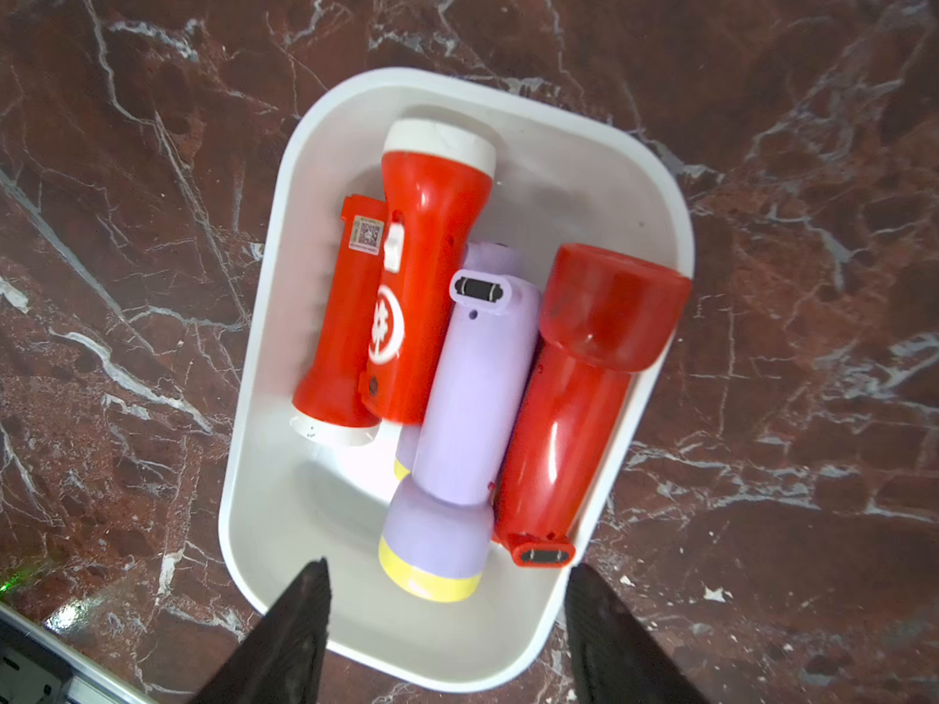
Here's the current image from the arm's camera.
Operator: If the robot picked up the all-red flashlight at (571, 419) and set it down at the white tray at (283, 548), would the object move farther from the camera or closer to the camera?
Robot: farther
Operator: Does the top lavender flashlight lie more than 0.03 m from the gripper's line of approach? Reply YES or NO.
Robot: NO
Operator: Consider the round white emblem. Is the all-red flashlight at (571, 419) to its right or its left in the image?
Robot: right
